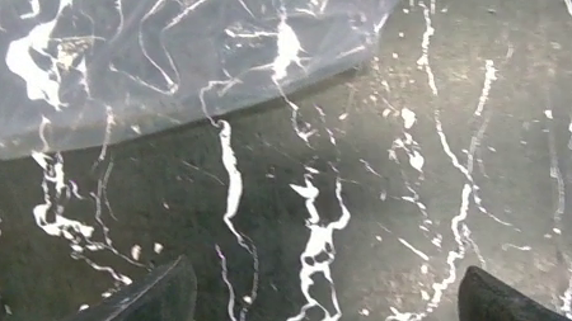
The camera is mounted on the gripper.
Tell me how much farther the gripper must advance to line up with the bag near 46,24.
15.8 centimetres.
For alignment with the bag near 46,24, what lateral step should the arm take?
13.9 centimetres left.
